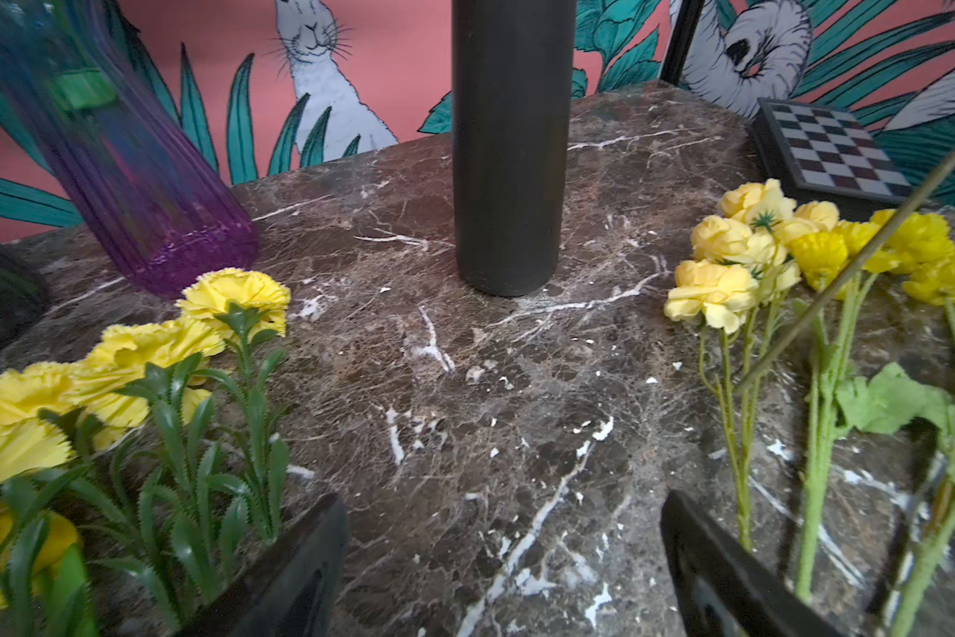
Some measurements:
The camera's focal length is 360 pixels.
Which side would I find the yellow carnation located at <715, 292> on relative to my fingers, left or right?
right

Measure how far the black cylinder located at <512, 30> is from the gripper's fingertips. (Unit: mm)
216 millimeters

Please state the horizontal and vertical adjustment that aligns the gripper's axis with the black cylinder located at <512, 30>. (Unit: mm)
right 6 millimeters, up 125 millimeters

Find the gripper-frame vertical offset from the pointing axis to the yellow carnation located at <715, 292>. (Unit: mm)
down 28 millimeters

